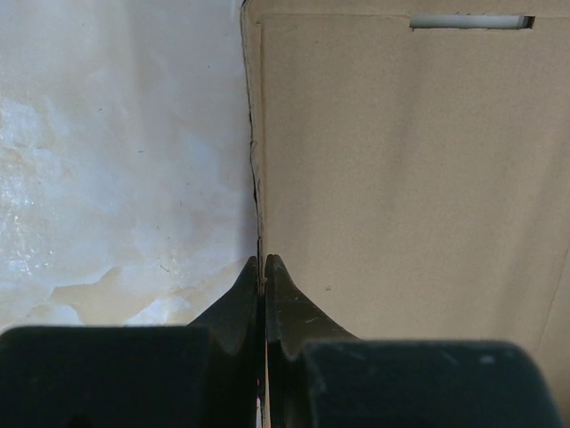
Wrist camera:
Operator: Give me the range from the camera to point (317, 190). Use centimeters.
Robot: Roughly 16.9cm
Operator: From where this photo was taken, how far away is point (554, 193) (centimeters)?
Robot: Roughly 19.9cm
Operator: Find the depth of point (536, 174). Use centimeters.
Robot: Roughly 19.2cm
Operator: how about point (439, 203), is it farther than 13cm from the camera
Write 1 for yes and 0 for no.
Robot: 1
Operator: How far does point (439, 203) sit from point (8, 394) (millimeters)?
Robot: Roughly 184mm
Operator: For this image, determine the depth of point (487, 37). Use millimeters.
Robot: Roughly 159mm
